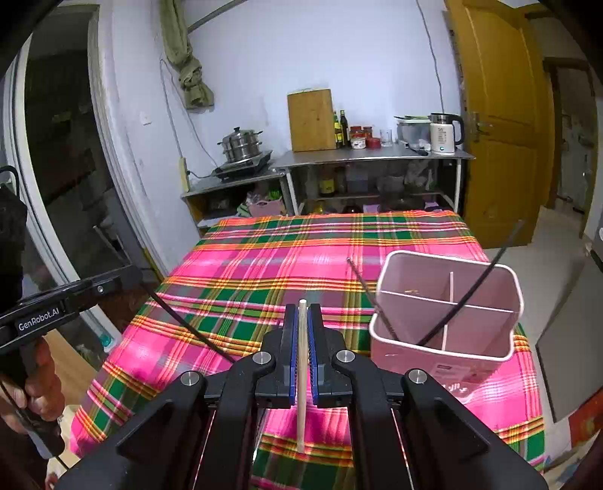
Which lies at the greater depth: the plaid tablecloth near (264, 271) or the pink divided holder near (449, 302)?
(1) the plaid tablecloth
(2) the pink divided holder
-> (1) the plaid tablecloth
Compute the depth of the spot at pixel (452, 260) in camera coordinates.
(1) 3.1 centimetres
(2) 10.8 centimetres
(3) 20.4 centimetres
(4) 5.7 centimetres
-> (3) 20.4 centimetres
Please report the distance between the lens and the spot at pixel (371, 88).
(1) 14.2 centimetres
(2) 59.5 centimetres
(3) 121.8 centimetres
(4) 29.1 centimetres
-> (3) 121.8 centimetres
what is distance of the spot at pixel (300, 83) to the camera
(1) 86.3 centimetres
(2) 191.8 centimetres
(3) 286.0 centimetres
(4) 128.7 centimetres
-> (4) 128.7 centimetres
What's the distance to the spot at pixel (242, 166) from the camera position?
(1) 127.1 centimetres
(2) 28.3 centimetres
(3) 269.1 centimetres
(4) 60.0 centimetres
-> (1) 127.1 centimetres
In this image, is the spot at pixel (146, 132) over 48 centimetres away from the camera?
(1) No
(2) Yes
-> (2) Yes
